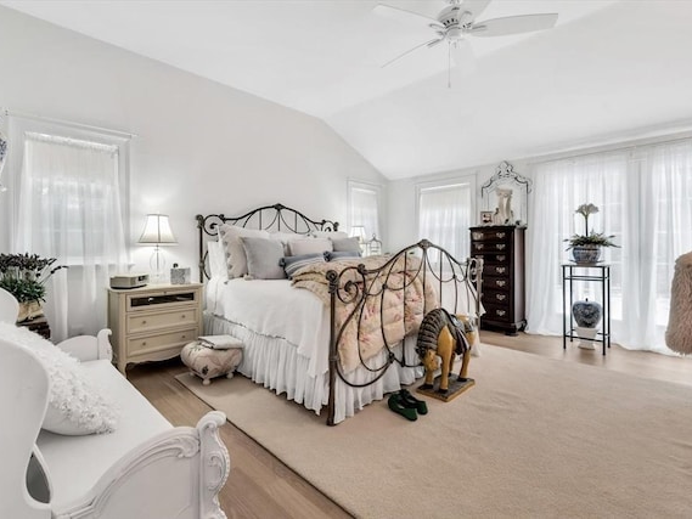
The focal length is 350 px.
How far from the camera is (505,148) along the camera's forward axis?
4.83m

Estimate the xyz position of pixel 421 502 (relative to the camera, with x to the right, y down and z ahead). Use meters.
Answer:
(0.34, 1.10, 1.58)

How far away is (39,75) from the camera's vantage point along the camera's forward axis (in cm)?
295

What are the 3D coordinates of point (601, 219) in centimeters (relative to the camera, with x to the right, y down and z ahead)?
(309, -49, 424)

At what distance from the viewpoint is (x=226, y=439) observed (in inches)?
82.9

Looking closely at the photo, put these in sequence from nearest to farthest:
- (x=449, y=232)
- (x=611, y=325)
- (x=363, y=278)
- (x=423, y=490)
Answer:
(x=423, y=490), (x=363, y=278), (x=611, y=325), (x=449, y=232)

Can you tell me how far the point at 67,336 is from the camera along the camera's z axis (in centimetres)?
304

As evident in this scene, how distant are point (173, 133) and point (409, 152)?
3399 mm

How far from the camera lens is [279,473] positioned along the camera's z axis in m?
1.80

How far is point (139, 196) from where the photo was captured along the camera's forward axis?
350 cm

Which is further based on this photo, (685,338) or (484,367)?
(484,367)

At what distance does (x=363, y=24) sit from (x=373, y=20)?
107 millimetres

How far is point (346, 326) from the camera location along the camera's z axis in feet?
7.38

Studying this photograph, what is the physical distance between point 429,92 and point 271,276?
300 centimetres

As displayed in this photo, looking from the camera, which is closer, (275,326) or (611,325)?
(275,326)

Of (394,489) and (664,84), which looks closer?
(394,489)

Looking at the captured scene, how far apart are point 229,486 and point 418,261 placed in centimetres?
209

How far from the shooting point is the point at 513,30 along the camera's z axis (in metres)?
2.49

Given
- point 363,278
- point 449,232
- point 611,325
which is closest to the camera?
point 363,278

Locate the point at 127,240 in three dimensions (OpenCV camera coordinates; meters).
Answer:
(-2.16, -0.19, 3.43)

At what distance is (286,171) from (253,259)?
179 cm

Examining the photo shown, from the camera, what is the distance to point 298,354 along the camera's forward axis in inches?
96.0

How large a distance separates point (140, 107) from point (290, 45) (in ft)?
5.33
